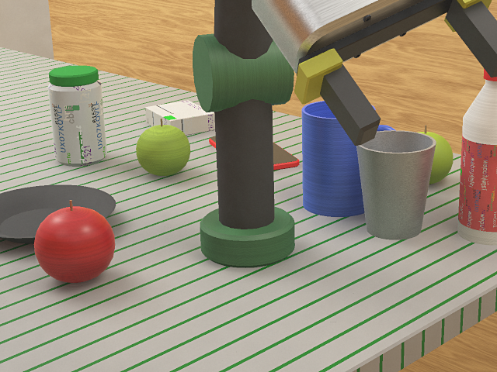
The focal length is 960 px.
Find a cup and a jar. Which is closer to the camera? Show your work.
Cup: pixel (395, 182), depth ≈ 98.7 cm
Jar: pixel (77, 115), depth ≈ 125.7 cm
Compare the depths: 98.7 < 125.7
Answer: cup
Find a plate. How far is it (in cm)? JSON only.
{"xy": [42, 202], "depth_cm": 113.3}
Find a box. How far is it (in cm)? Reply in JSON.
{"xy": [181, 117], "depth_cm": 140.5}
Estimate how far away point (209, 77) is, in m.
0.905
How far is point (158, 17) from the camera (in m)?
2.067
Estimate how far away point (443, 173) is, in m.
1.154
